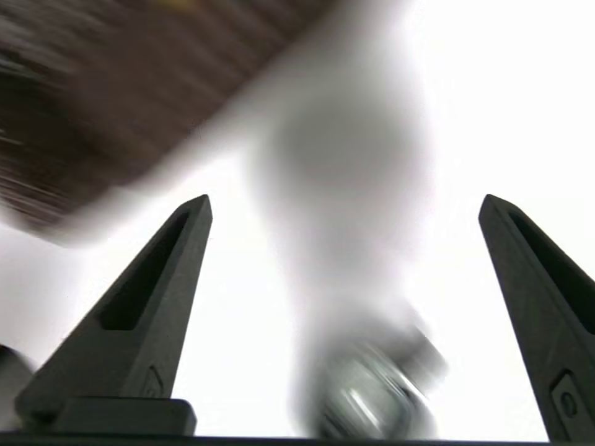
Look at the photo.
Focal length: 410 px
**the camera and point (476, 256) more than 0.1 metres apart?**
Yes.

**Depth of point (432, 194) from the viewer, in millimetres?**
295 millimetres.

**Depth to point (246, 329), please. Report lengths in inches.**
11.6 inches.

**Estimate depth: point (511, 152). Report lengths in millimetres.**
294 millimetres.

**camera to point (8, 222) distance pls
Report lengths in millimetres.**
322 millimetres.

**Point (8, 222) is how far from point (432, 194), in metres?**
0.329 metres.

